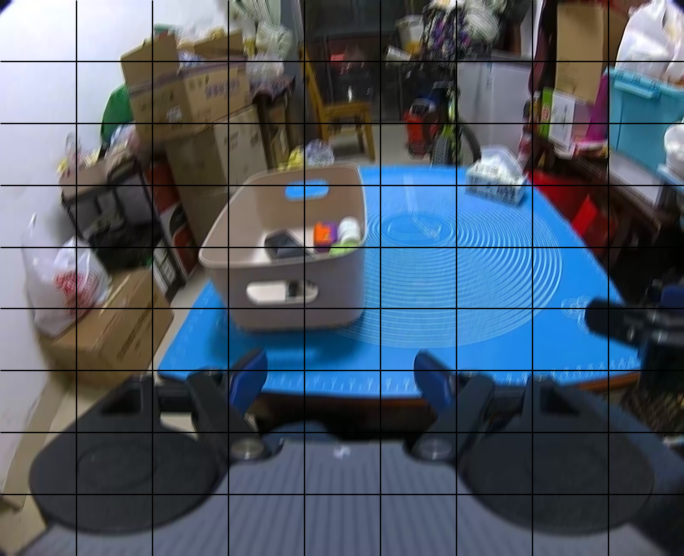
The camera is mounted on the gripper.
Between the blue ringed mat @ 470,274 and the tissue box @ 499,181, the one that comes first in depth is the blue ringed mat.
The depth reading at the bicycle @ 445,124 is 45 inches.
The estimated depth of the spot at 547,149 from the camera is 47 inches.
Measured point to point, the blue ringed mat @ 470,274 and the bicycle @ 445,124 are 38 inches apart.
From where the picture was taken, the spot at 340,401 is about 13 inches away.
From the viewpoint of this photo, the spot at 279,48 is 63 inches away.
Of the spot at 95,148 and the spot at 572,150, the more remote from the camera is the spot at 95,148.
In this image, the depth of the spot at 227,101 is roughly 41 inches.
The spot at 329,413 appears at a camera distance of 13 inches.
